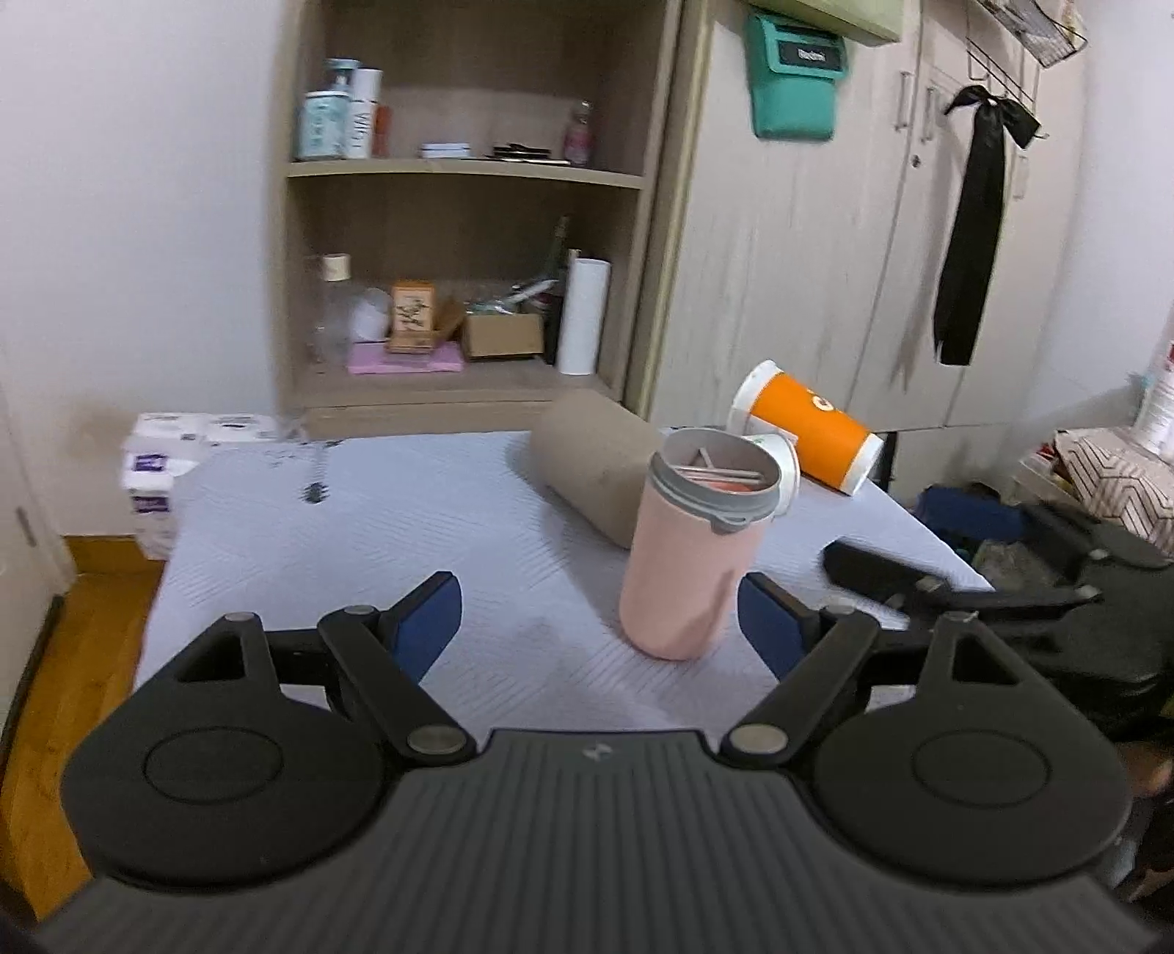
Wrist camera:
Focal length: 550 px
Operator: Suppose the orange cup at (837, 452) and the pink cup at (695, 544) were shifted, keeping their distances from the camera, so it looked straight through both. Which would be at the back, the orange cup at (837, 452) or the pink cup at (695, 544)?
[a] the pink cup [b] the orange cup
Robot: [b] the orange cup
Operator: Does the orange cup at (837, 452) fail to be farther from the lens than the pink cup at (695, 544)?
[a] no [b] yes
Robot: [a] no
